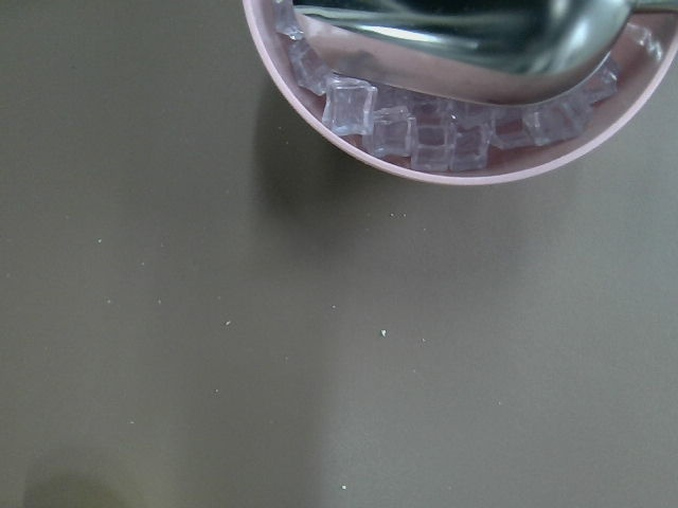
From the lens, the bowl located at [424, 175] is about 21.4 centimeters away.
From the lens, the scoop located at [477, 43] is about 21.9 centimeters away.
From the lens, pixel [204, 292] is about 31.2 centimeters away.
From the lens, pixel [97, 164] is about 31.5 centimeters away.
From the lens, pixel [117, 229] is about 31.4 centimeters away.
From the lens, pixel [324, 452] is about 30.7 centimeters away.
